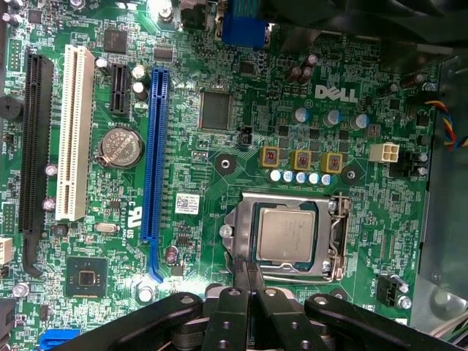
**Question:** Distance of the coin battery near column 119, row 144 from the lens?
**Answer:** About 15 cm.

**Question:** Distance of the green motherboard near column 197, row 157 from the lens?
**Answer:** About 16 cm.

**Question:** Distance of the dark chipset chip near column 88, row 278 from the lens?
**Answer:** About 16 cm.

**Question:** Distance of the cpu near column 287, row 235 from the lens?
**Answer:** About 16 cm.

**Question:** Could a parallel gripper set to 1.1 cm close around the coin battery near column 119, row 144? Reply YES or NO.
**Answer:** NO.

